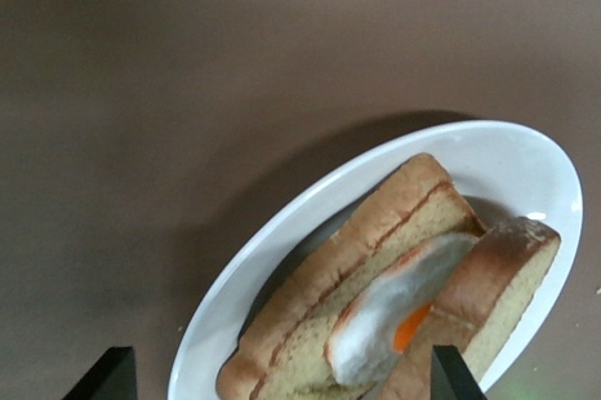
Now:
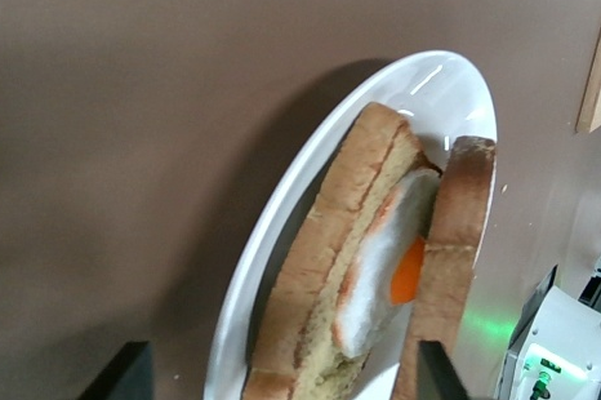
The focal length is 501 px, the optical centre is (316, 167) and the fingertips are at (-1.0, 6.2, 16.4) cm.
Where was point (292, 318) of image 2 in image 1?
[282, 320]
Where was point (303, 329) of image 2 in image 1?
[288, 334]
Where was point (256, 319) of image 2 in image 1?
[255, 309]
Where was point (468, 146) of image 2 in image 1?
[516, 228]
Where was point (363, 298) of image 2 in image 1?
[361, 332]
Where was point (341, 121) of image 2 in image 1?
[380, 161]
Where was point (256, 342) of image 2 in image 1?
[247, 328]
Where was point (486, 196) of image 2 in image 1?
[511, 284]
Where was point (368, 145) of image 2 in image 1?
[403, 191]
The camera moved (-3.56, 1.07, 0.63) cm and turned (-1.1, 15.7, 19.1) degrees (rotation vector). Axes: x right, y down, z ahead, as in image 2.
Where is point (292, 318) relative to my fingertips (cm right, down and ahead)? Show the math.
In image 1: (282, 320)
Lens distortion: small
Without the rotation = (282, 320) rotated by (1.1, -15.7, -19.1) degrees = (195, 342)
Parallax in x = 195 - 292 = -97 px
Pixels from centre = 195 - 316 = -121 px
Depth = (focal length × move right - pixels from centre × move ahead) / parallax = (501 × (-3.56) - (-121) × 0.63) / (-97) = (-1783.56 - (-76.23)) / (-97) = -1707.33 / (-97) = 17.6 cm
Right of the camera = (x - centre x) × depth / focal length = (292 - 316) × 17.6 / 501 = -0.8 cm
Down from the camera = (y - centre y) × depth / focal length = (318 - 167) × 17.6 / 501 = 5.3 cm
From the fingertips = (right, down, depth) - fingertips = (-0.8, 5.3, 17.6) - (-1.0, 6.2, 16.4) = (0.2, -0.9, 1.2) cm
Is that point where the fingertips would close? maybe
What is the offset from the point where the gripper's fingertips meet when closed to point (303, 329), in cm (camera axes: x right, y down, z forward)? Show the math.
In image 1: (288, 334)
Lens distortion: small
Without the rotation = (288, 334) rotated by (1.1, -15.7, -19.1) degrees = (206, 353)
Parallax in x = 206 - 303 = -97 px
Pixels from centre = 206 - 316 = -110 px
Depth = (focal length × move right - pixels from centre × move ahead) / parallax = (501 × (-3.56) - (-110) × 0.63) / (-97) = (-1783.56 - (-69.3)) / (-97) = -1714.26 / (-97) = 17.7 cm
Right of the camera = (x - centre x) × depth / focal length = (303 - 316) × 17.7 / 501 = -0.5 cm
Down from the camera = (y - centre y) × depth / focal length = (329 - 167) × 17.7 / 501 = 5.7 cm
From the fingertips = (right, down, depth) - fingertips = (-0.5, 5.7, 17.7) - (-1.0, 6.2, 16.4) = (0.5, -0.5, 1.3) cm
Is that point where the fingertips would close? maybe
